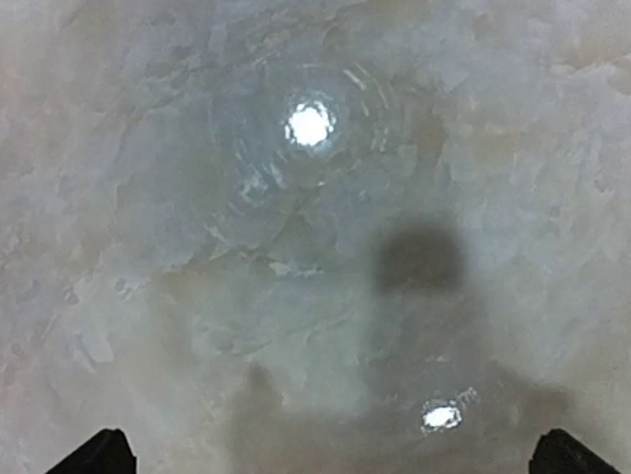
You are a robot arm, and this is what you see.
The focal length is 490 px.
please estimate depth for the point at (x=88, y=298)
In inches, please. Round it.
8 in

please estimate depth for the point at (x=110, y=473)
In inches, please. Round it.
3 in

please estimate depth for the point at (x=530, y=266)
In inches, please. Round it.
7 in

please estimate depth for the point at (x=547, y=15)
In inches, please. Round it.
7 in

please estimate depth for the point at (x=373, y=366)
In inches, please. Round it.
8 in

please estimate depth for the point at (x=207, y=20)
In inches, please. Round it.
7 in

